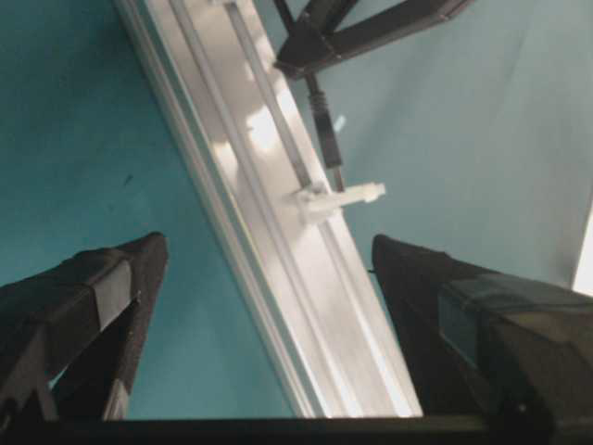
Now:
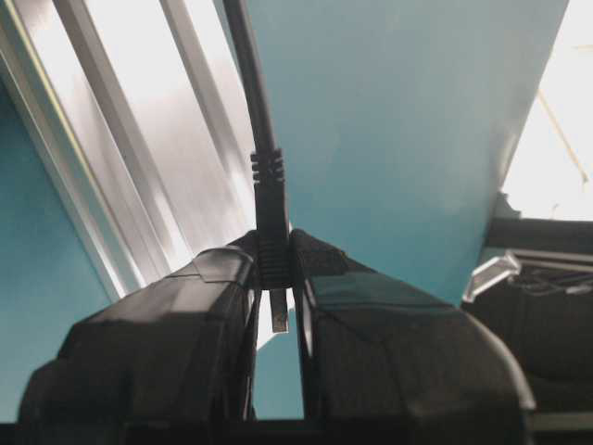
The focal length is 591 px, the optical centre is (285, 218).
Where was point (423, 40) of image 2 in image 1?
[489, 228]
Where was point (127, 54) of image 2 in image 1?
[313, 265]
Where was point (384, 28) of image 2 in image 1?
[460, 224]
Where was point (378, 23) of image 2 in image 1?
[455, 221]
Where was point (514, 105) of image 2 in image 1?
[570, 266]
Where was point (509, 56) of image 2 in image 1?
[559, 230]
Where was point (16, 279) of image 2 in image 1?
[251, 399]
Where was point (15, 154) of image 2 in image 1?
[250, 324]
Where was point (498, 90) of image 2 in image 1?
[554, 256]
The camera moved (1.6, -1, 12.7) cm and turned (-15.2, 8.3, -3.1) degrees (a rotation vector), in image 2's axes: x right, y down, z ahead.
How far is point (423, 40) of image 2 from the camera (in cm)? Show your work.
Match in image 1: (489, 228)
Lens distortion: small
Without the rotation = (489, 228) rotated by (15.2, -8.3, 3.1) degrees = (405, 79)
Disparity in y = 79 − 40 = 39 px
Pixels from centre = 79 − 218 = -139 px
Depth = (focal length × move down − pixels from centre × move ahead) / disparity = (591 × (-1) − (-139) × 12.7) / 39 = (-591 − (-1765.3)) / 39 = 1174.3 / 39 = 30.1 cm
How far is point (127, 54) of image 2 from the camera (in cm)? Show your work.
Match in image 1: (313, 265)
Lens distortion: small
Without the rotation = (313, 265) rotated by (15.2, -8.3, 3.1) degrees = (228, 106)
Disparity in x = 228 − 127 = 101 px
Pixels from centre = 228 − 285 = -57 px
Depth = (focal length × move right − pixels from centre × move ahead) / disparity = (591 × 1.6 − (-57) × 12.7) / 101 = (945.6 − (-723.9)) / 101 = 1669.5 / 101 = 16.5 cm
